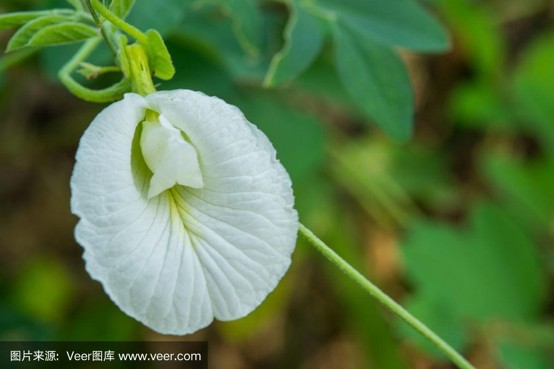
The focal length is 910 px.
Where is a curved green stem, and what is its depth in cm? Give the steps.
Position in the image: (85, 91)
Endpoints: (71, 59), (114, 100)
Span in pixels = sqrt((114 - 71)**2 + (100 - 59)**2) = 59 px
Physical span ~ 1.0 cm
Depth = focal length * physical span / span in pixels = 910 * 1.0 / 59 = 15.4 cm
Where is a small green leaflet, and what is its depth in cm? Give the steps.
Position in the image: (375, 81)
Endpoints: (336, 22), (410, 135)
Span in pixels = sqrt((410 - 336)**2 + (135 - 22)**2) = 135 px
Physical span ~ 3.1 cm
Depth = focal length * physical span / span in pixels = 910 * 3.1 / 135 = 20.9 cm
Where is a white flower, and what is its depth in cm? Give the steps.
Position in the image: (182, 209)
Endpoints: (125, 94), (233, 317)
Span in pixels = sqrt((233 - 125)**2 + (317 - 94)**2) = 248 px
Physical span ~ 3.9 cm
Depth = focal length * physical span / span in pixels = 910 * 3.9 / 248 = 14.3 cm
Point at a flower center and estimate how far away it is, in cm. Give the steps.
Position in the image: (169, 156)
Endpoints: (147, 114), (182, 185)
Span in pixels = sqrt((182 - 147)**2 + (185 - 114)**2) = 79 px
Physical span ~ 1.3 cm
Depth = focal length * physical span / span in pixels = 910 * 1.3 / 79 = 15.0 cm
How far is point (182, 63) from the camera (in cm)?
26.0
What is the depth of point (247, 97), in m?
0.296
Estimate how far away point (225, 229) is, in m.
0.147
